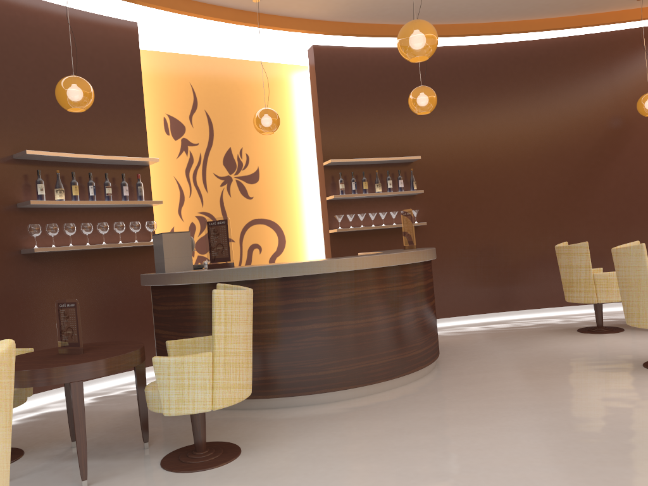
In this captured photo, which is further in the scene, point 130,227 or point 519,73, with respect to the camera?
point 519,73

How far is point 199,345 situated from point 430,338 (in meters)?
2.20

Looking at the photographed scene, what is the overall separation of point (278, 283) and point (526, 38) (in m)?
5.80

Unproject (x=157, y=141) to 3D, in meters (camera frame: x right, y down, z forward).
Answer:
(-2.04, -1.25, 6.91)

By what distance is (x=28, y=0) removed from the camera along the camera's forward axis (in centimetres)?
530

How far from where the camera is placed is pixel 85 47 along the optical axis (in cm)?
568

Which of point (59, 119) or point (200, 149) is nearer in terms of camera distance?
point (59, 119)

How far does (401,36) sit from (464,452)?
2795 mm

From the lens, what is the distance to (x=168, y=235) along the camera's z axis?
4.78m

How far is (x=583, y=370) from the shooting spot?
4.63m

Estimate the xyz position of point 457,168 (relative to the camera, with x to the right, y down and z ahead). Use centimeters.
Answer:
(182, -102, 767)

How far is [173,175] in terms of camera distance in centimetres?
698

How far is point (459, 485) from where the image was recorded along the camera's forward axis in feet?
8.86

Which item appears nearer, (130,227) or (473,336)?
(130,227)

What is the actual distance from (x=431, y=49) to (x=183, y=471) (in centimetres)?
321

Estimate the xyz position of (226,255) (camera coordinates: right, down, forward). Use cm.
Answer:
(-79, 11, 454)

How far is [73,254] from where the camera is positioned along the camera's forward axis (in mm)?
5451

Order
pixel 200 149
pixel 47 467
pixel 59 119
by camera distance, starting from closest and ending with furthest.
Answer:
pixel 47 467 < pixel 59 119 < pixel 200 149

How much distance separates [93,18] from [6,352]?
5237 millimetres

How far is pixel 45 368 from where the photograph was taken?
3.01 m

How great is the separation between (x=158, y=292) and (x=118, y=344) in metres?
1.10

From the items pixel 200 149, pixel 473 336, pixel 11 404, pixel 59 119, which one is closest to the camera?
pixel 11 404

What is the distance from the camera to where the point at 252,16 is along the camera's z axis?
652cm
